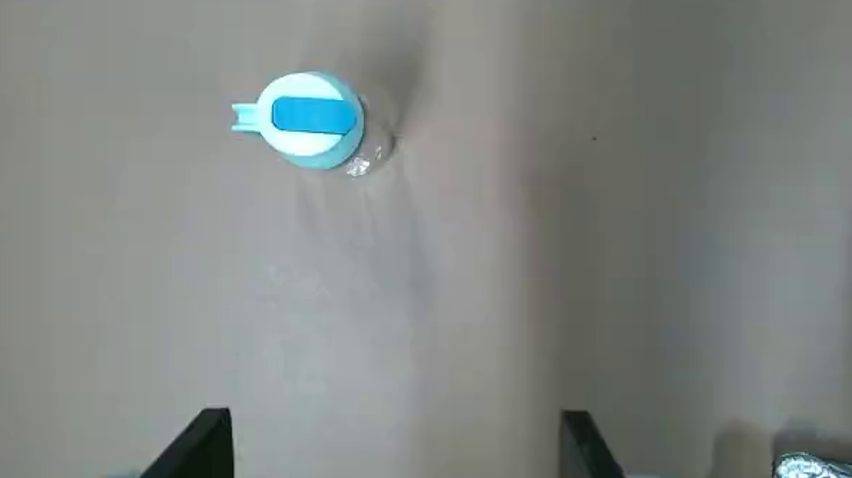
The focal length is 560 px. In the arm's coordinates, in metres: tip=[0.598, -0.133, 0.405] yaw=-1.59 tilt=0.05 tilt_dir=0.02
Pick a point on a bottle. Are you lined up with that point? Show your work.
Bottle: pixel (322, 125)
Where the gripper would land: (428, 257)
Error right in the image ≈ -0.063 m
Error up in the image ≈ 0.108 m
Image right, in the arm's axes = (cos(yaw), sin(yaw)) = (cos(-1.59), sin(-1.59)) = (-0.019, -1.000)
Image up, in the arm's axes = (-sin(yaw), cos(yaw)) = (1.000, -0.019)
Move = error right · image right + error up · image up = -0.063 · (-0.019, -1.000) + 0.108 · (1.000, -0.019) = (0.109, 0.061) m
Goal = tip + move = (0.598, -0.133) + (0.109, 0.061) = (0.707, -0.072) m
Length of the move = √(0.109² + 0.061²) = 0.125 m
Lined up (within 0.02 m)? 0.125 ≥ 0.02, so no
